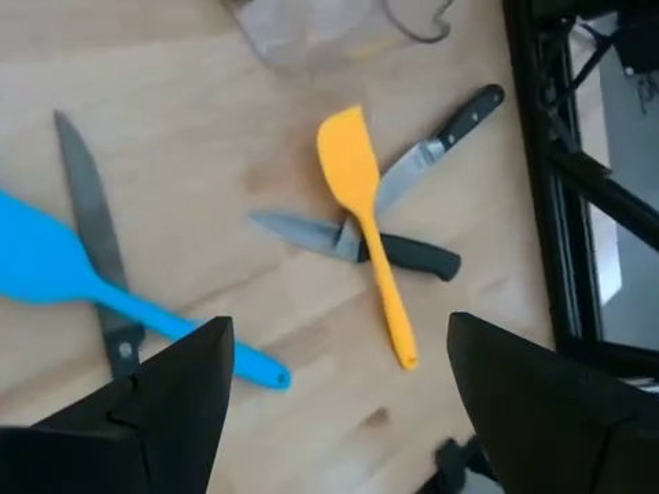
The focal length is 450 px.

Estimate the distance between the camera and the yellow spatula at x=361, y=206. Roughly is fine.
12 inches
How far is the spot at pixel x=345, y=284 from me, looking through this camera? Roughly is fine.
13 inches
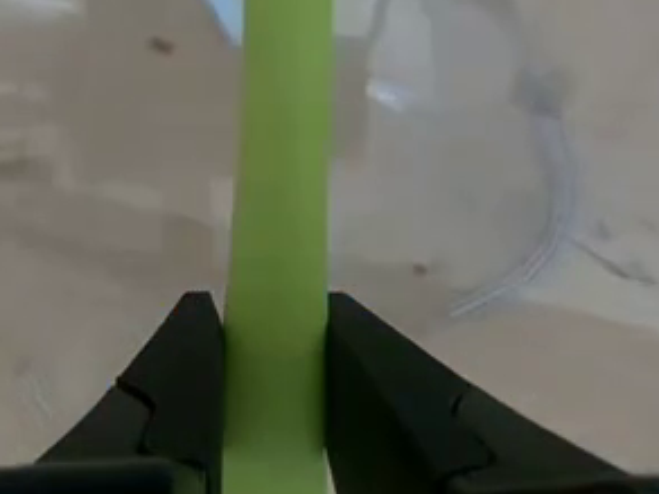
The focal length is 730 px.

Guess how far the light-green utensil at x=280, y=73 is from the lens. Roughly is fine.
3 inches
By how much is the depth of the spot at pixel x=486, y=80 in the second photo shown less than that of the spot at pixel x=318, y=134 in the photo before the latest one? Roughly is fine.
5 inches
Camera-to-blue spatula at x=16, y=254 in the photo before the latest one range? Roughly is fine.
7 inches
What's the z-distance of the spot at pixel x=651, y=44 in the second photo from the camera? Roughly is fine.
7 inches
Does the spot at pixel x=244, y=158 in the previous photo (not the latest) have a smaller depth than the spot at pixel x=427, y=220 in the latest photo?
no
